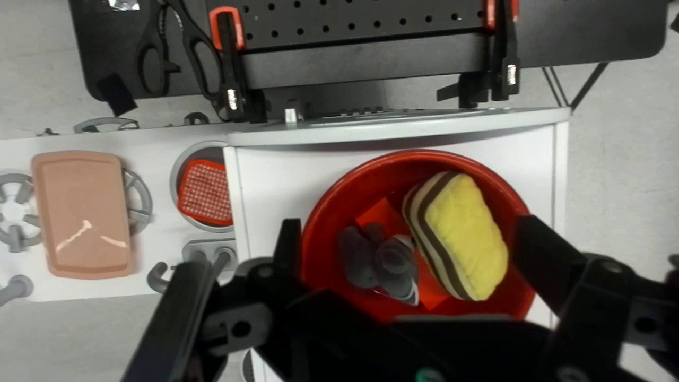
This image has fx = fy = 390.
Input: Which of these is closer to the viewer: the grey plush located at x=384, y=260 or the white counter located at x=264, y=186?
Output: the grey plush
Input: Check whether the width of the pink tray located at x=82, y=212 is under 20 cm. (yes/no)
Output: yes
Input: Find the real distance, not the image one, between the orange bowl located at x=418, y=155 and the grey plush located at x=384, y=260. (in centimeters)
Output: 7.0 cm
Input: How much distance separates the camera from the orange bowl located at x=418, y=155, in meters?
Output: 0.241 m
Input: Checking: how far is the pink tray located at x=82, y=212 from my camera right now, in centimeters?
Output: 66.9 cm
